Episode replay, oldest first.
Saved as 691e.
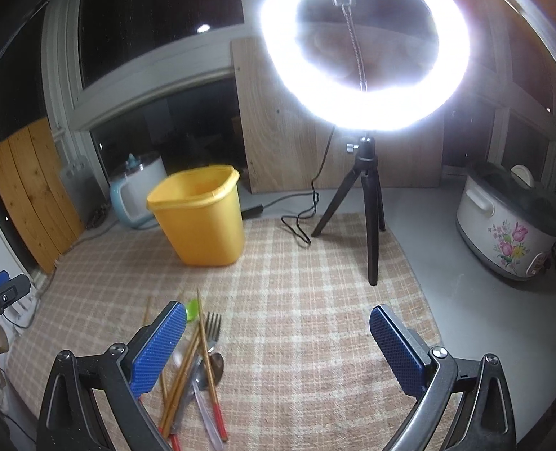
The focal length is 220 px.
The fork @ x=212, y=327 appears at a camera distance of 0.272 metres.
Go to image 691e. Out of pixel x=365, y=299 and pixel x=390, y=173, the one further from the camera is pixel x=390, y=173.
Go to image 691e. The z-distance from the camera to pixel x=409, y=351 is 0.065 metres.
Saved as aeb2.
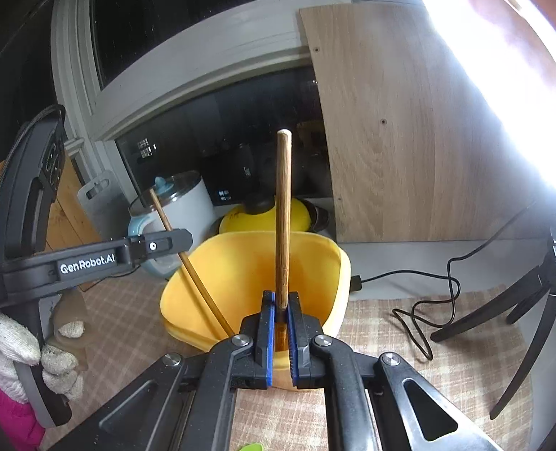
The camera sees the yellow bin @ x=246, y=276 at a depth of 0.224 metres.
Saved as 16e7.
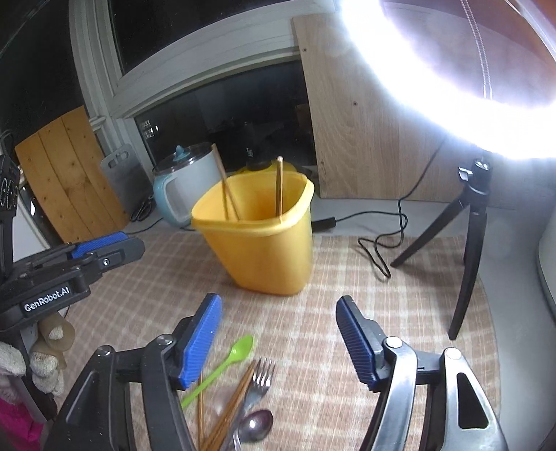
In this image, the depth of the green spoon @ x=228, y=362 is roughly 0.233 metres.
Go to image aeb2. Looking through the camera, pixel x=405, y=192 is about 0.308 metres away.
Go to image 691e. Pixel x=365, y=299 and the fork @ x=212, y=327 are 0.217 metres apart.
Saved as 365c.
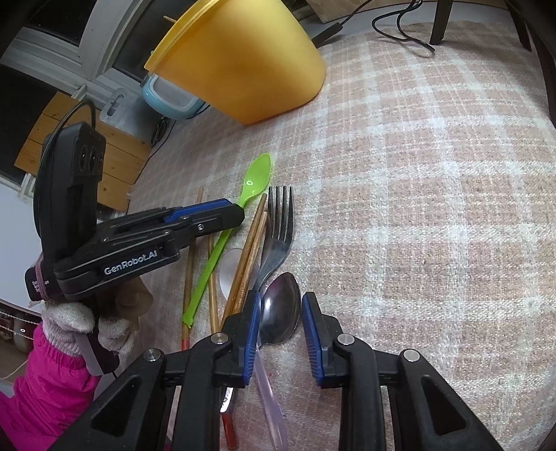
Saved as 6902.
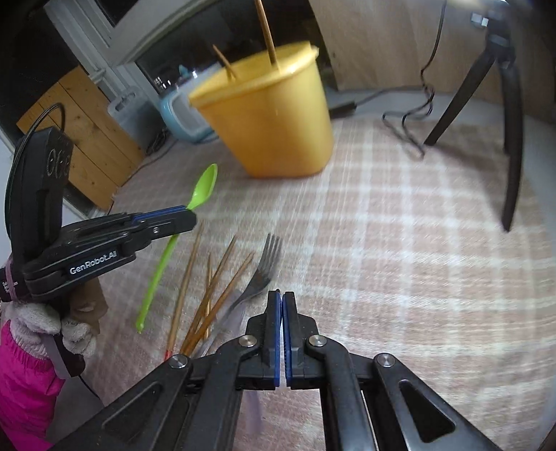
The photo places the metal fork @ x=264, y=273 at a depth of 0.212 metres.
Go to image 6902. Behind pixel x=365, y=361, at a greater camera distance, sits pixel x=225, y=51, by 0.388 metres.
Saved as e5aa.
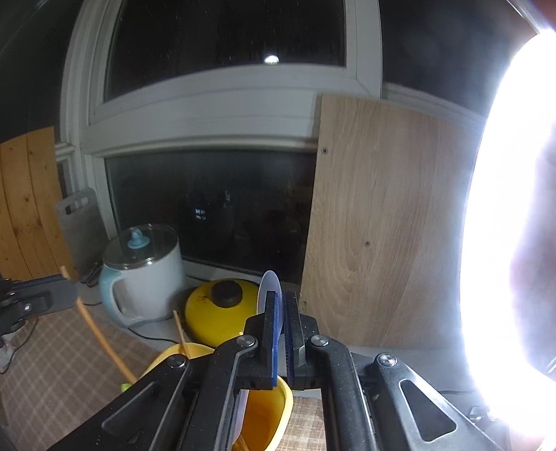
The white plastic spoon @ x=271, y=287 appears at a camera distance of 0.127 metres.
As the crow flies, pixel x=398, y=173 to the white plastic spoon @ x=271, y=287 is 0.243 metres.
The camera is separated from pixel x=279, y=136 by 0.318 metres.
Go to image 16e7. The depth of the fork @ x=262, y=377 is 0.215 metres.
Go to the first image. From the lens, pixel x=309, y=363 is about 0.221 metres away.
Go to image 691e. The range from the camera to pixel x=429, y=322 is 0.231 metres.
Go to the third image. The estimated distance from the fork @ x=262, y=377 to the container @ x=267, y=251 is 0.152 metres.
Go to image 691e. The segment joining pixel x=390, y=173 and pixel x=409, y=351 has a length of 0.558 metres.
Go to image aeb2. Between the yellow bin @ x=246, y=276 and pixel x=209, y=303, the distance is 0.057 metres.
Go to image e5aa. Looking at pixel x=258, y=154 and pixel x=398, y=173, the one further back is pixel x=258, y=154.
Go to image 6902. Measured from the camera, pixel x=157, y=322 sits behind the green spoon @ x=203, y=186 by 0.040 metres.
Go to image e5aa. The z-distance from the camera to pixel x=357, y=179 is 0.282 metres.
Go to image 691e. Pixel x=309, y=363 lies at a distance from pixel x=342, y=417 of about 0.079 metres.
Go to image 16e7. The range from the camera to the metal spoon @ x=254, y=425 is 0.162 metres.
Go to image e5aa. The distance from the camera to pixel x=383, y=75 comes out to 0.275 metres.
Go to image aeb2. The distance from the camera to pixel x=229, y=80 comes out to 0.355 metres.
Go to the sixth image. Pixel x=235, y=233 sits 0.482 metres from the camera.
